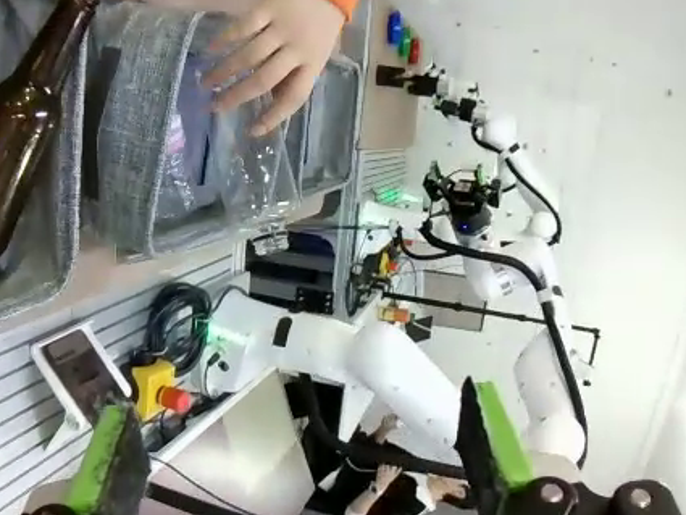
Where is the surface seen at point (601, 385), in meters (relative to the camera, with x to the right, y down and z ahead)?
(1.709, 0.826, 3.548)

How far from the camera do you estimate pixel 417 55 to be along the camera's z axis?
9.133ft

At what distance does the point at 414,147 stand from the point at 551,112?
908 millimetres

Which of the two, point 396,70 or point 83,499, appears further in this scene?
point 396,70

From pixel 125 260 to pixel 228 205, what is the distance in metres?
0.163

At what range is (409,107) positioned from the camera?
285.5 cm

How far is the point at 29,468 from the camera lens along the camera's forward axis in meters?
0.657

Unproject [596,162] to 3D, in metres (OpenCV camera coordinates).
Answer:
(1.570, -0.574, 3.360)

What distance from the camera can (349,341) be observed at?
101.1 cm

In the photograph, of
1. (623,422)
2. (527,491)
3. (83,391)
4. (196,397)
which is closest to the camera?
(527,491)

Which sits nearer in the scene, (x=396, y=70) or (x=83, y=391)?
(x=83, y=391)

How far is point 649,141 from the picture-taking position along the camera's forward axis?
3209 millimetres

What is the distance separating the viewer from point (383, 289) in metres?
2.623

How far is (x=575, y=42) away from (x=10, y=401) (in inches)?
140.67

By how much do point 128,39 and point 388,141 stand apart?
218.1cm

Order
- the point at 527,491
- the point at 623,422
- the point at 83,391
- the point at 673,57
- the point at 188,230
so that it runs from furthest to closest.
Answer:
the point at 623,422 > the point at 673,57 > the point at 83,391 > the point at 188,230 > the point at 527,491

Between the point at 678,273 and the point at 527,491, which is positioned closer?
the point at 527,491

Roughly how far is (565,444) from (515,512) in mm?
916

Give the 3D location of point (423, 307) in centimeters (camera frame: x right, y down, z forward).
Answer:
(45.1, 27.6, 323.3)

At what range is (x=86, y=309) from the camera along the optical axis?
737 mm

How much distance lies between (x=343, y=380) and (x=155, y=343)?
1.116 ft

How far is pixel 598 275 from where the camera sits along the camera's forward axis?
3.460 metres

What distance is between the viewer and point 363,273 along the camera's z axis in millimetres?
2349
